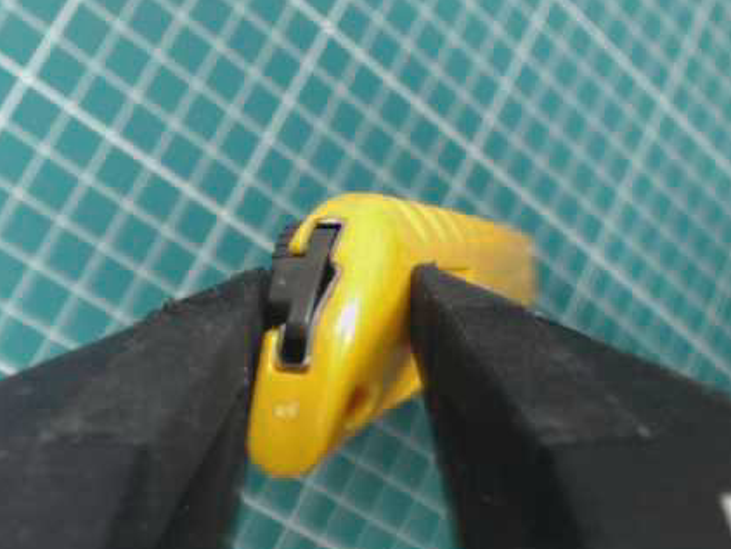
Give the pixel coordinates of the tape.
I don't see any tape in this image.

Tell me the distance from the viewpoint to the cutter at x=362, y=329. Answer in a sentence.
The depth at the cutter at x=362, y=329 is 13.7 centimetres.

